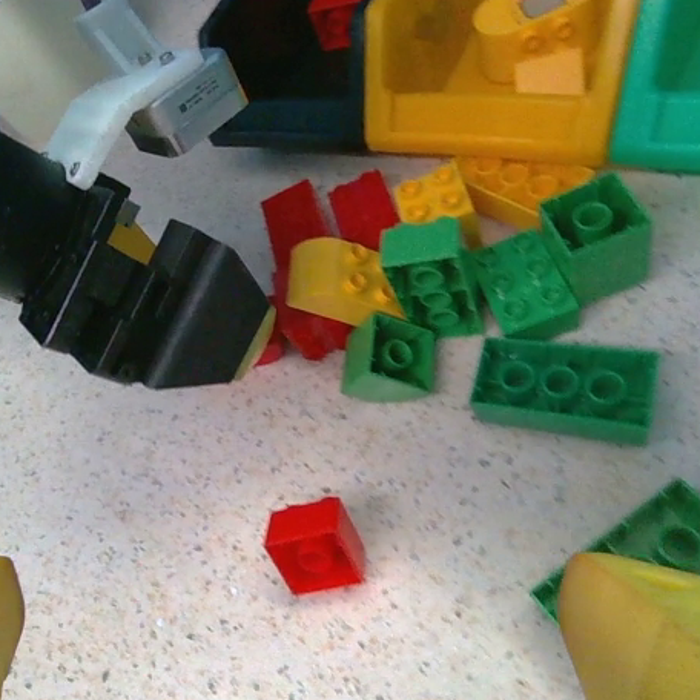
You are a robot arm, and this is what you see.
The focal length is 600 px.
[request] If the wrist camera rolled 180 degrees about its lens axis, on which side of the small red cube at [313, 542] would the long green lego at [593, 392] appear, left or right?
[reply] left
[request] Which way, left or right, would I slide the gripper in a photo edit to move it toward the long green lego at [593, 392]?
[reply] right
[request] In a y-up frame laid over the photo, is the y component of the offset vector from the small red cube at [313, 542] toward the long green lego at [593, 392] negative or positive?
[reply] positive
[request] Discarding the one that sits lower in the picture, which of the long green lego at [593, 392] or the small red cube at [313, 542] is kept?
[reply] the long green lego
